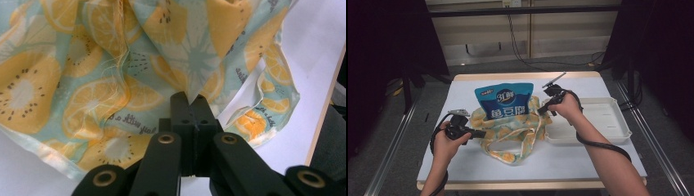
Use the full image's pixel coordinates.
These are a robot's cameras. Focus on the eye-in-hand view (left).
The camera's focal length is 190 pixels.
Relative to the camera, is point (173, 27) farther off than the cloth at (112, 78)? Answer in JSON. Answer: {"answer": false}
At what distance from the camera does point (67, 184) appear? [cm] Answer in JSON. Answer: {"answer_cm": 12.4}
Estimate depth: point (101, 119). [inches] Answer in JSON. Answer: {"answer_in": 5.2}
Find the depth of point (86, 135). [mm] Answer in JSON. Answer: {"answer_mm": 130}
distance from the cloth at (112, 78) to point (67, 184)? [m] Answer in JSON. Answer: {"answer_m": 0.077}
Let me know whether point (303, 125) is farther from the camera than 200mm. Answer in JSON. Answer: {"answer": true}
